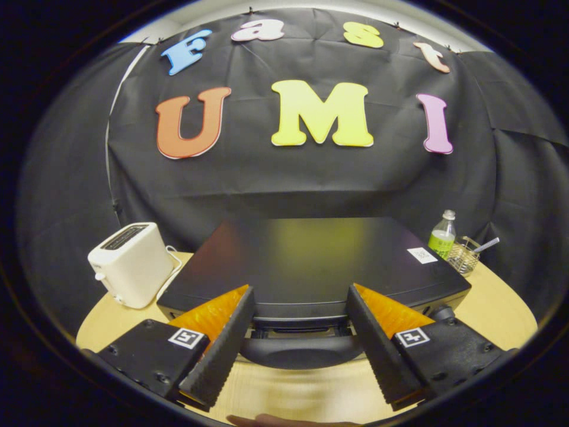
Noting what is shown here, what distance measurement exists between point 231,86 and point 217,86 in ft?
0.195

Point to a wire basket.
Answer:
[464,255]

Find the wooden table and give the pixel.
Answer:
[498,314]

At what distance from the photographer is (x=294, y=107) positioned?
56.0 cm

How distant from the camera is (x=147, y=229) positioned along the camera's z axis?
381mm

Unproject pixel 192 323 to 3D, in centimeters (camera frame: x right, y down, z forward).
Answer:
(-5.5, 7.1, 8.5)

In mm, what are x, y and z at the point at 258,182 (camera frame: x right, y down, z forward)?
(-88, -117, 628)

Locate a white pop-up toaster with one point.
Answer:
[133,264]

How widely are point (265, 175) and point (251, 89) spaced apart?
378 mm

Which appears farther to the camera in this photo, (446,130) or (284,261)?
(446,130)

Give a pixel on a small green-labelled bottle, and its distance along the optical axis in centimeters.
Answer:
(443,235), 31.4 centimeters

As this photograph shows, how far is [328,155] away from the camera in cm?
59.7

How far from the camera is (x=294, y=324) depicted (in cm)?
13.7

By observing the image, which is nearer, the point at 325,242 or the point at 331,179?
the point at 325,242

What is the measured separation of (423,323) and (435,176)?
772 millimetres

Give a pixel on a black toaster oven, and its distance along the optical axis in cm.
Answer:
(309, 261), 22.2 cm

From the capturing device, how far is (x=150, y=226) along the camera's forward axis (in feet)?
1.322

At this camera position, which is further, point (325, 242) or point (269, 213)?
point (269, 213)

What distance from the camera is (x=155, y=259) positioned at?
38.9 centimetres

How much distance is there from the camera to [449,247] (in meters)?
0.304

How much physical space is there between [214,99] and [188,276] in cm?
67.6

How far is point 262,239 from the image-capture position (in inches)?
11.05
